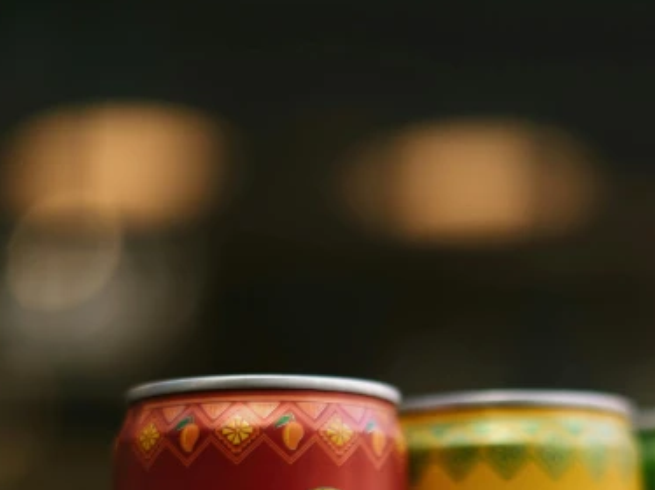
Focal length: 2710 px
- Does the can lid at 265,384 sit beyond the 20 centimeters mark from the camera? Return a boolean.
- True
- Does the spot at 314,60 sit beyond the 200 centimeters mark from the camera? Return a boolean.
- False
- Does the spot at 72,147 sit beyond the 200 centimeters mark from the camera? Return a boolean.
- False
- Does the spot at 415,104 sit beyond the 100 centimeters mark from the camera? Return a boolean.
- False
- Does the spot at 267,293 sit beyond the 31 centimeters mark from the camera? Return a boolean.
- True
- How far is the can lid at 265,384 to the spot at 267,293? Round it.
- The estimated distance from the spot at 267,293 to the can lid at 265,384 is 0.22 meters.
